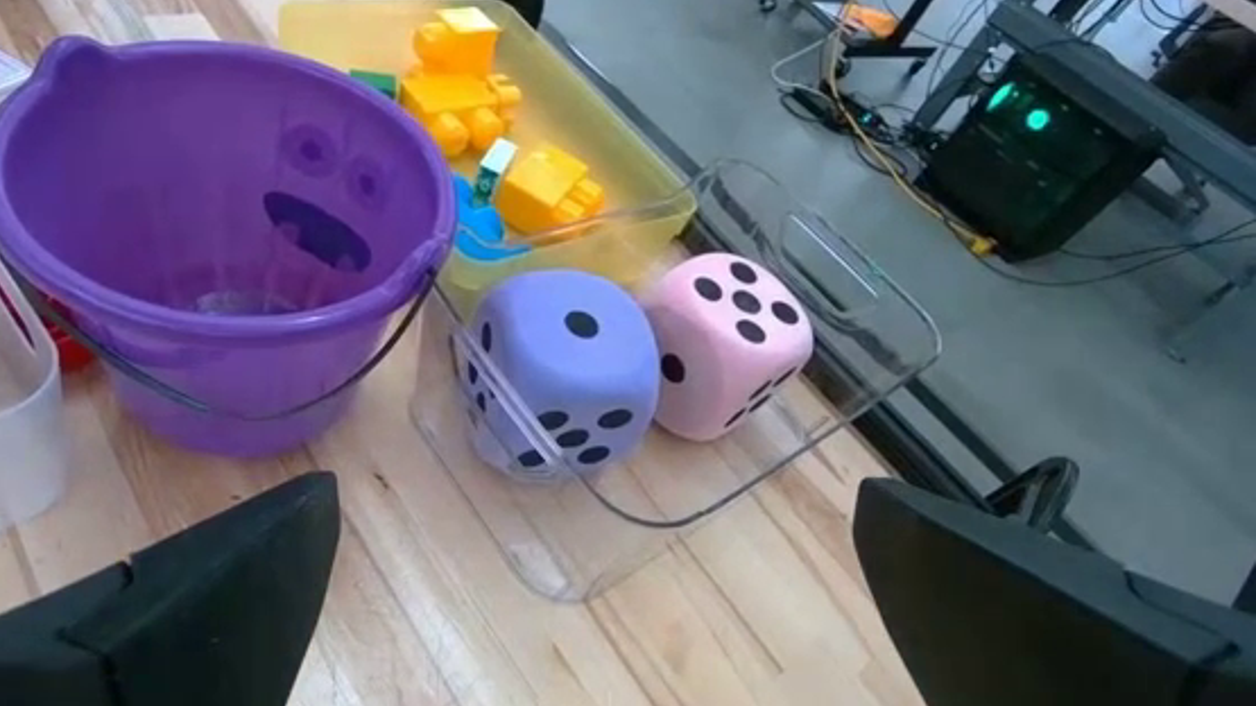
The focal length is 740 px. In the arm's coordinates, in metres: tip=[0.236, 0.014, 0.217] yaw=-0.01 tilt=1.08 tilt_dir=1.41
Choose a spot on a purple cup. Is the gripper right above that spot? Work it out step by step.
Purple cup: pixel (218, 240)
Going straight down, the gripper lands: below the picture
Gap right in the picture ≈ -0.125 m
Gap up in the picture ≈ 0.237 m
Picture right, in the arm's axes = (cos(yaw), sin(yaw)) = (cos(-0.01), sin(-0.01)) = (1.000, -0.010)
Picture up, in the arm's axes = (-sin(yaw), cos(yaw)) = (0.010, 1.000)
Move = gap right × picture right + gap up × picture up = -0.125 × (1.000, -0.010) + 0.237 × (0.010, 1.000) = (-0.123, 0.238) m
Goal = tip + move = (0.236, 0.014) + (-0.123, 0.238) = (0.113, 0.252) m
Distance to move = √((-0.123)² + 0.238²) = 0.268 m
Lined up (within 0.02 m)? 0.268 ≥ 0.02, so no
